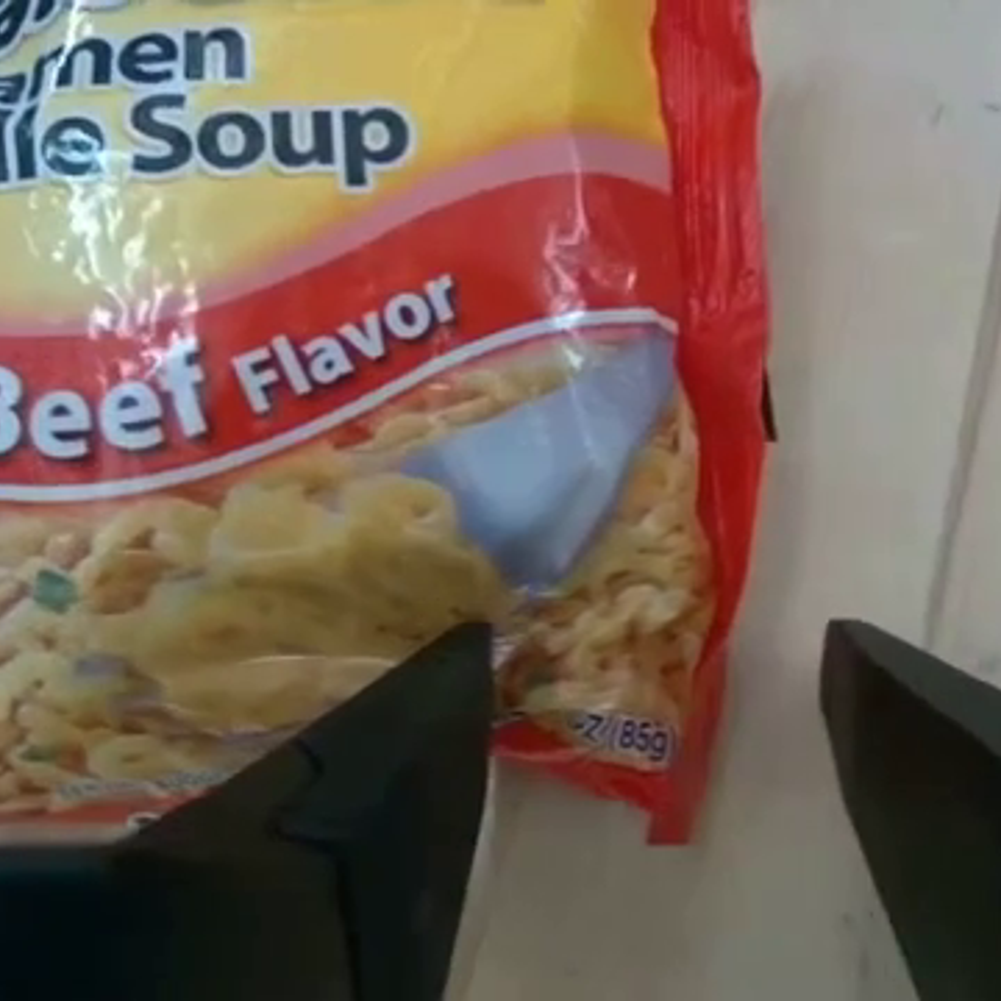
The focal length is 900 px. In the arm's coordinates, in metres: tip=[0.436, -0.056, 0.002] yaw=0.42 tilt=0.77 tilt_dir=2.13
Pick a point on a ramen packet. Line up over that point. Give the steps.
Ramen packet: pixel (234, 318)
Where the gripper would land: (672, 666)
Error right in the picture ≈ -0.041 m
Error up in the picture ≈ 0.028 m
Picture right, in the arm's axes = (cos(yaw), sin(yaw)) = (cos(0.42), sin(0.42)) = (0.913, 0.408)
Picture up, in the arm's axes = (-sin(yaw), cos(yaw)) = (-0.408, 0.913)
Move = error right * picture right + error up * picture up = -0.041 * (0.913, 0.408) + 0.028 * (-0.408, 0.913) = (-0.049, 0.009) m
New position = tip + move = (0.436, -0.056) + (-0.049, 0.009) = (0.387, -0.047) m
Distance to move = sqrt((-0.049)^2 + 0.009^2) = 0.050 m
Lined up already (within 0.02 m)? 0.050 >= 0.02, so no
